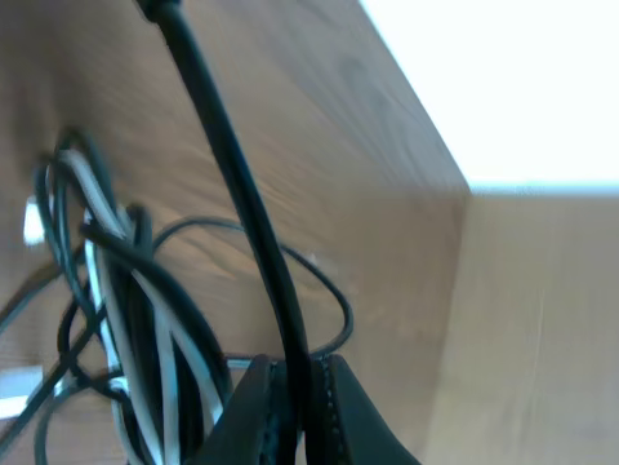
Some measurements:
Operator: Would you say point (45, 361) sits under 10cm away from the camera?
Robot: No.
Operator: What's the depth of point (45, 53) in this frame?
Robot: 21.8cm.
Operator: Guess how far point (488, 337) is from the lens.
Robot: 81.7cm.
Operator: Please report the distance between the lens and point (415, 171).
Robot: 66.0cm.
